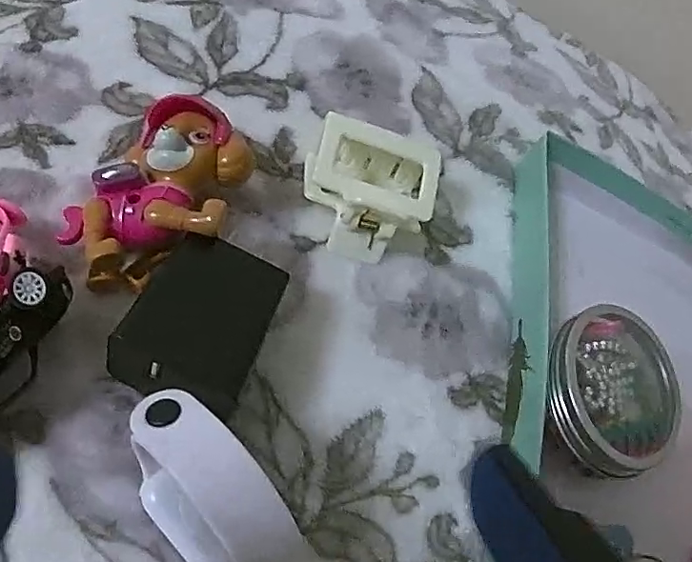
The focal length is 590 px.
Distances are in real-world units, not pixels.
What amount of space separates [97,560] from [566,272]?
0.780 ft

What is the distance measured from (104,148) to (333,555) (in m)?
0.18

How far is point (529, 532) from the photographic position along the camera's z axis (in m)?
0.09

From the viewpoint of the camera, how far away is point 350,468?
19.3 cm

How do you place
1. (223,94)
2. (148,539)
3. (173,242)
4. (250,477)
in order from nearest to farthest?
(250,477)
(148,539)
(173,242)
(223,94)

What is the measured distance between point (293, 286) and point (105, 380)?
0.257 ft

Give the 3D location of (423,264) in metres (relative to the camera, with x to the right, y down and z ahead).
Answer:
(0.033, -0.007, 0.248)

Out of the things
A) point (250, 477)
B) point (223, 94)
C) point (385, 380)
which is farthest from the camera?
point (223, 94)

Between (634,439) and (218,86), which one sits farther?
(218,86)

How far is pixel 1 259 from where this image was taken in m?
0.16

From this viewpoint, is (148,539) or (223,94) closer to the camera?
(148,539)

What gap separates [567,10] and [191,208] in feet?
1.26

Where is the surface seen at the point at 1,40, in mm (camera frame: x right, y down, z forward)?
(-160, -118, 228)

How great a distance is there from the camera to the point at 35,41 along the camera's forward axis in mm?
235

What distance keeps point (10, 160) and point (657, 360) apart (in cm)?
28.2

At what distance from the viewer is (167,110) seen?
0.20m

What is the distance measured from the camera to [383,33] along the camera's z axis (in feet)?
1.06

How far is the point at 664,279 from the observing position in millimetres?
306

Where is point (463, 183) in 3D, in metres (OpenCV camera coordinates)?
(0.059, -0.047, 0.282)

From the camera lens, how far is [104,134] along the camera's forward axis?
222 millimetres

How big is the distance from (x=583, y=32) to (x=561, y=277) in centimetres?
27.5

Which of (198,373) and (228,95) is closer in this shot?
(198,373)

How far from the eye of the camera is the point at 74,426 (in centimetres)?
16.6
